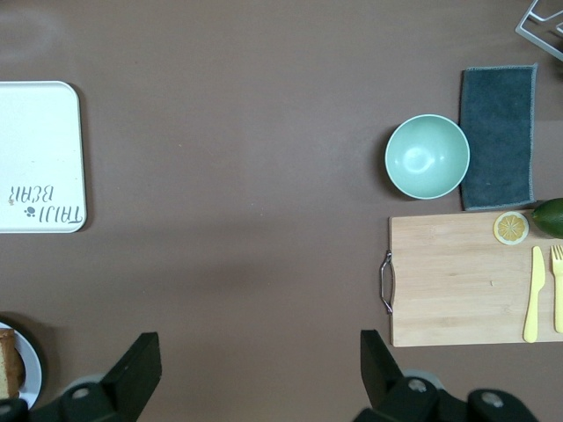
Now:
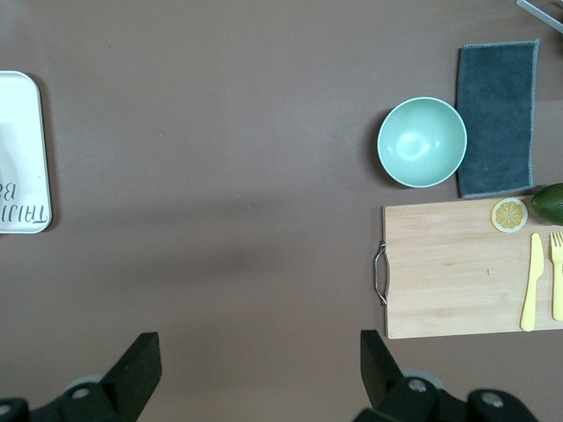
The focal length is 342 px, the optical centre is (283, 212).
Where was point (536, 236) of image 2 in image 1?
[537, 248]
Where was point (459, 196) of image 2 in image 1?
[463, 208]
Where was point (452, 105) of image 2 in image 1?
[456, 122]
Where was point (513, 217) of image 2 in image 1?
[514, 230]
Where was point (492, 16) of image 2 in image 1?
[492, 42]
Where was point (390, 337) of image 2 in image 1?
[395, 345]
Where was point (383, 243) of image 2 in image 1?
[389, 253]
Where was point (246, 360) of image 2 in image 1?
[254, 364]
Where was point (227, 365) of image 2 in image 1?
[235, 369]
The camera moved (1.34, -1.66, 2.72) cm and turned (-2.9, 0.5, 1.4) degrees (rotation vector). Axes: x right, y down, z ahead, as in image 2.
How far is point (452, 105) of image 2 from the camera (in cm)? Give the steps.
In image 1: (456, 122)
Lens distortion: small
Corrected for the turn = (456, 122) rotated by (2.9, -0.5, -1.4) degrees = (452, 99)
Disparity in y = 99 - 105 = -6 px, too small to triangulate
Depth ≈ 54.8 cm
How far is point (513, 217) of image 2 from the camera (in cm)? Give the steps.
In image 1: (514, 230)
Lens distortion: small
Corrected for the turn = (514, 230) rotated by (2.9, -0.5, -1.4) degrees = (510, 207)
Disparity in y = 207 - 217 = -10 px
Pixels from centre = 207 - 212 = -5 px
Depth = (focal length × move down - pixels from centre × move ahead) / disparity = (342 × (-1.66) - (-5) × 2.72) / (-10) = (-567.72 - (-13.6)) / (-10) = -554.12 / (-10) = 55.4 cm
